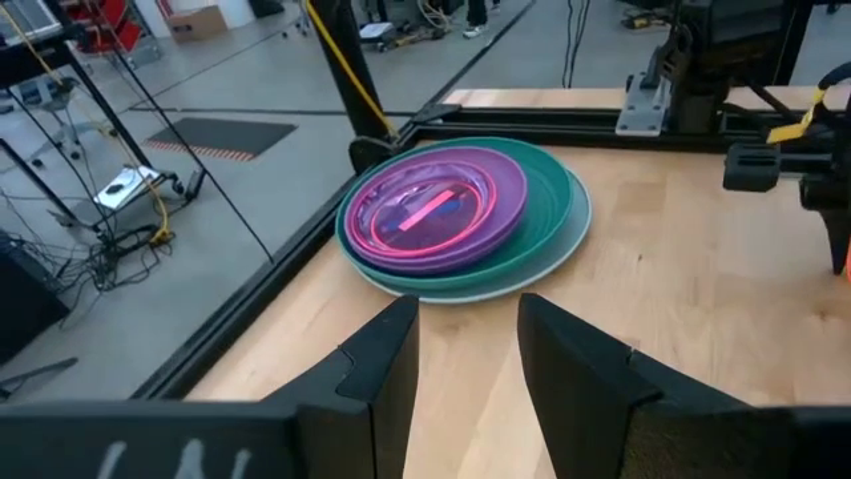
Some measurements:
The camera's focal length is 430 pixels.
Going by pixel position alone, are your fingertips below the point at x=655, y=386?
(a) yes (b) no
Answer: b
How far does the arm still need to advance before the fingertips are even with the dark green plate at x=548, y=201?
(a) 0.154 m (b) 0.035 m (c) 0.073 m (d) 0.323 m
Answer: d
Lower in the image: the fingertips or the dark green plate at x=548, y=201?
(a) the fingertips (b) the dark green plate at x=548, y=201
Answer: a
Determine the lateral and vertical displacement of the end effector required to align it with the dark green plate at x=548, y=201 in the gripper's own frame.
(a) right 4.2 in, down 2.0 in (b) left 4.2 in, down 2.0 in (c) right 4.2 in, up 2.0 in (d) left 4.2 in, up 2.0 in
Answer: a
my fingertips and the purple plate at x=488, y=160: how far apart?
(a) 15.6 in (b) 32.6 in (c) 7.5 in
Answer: a
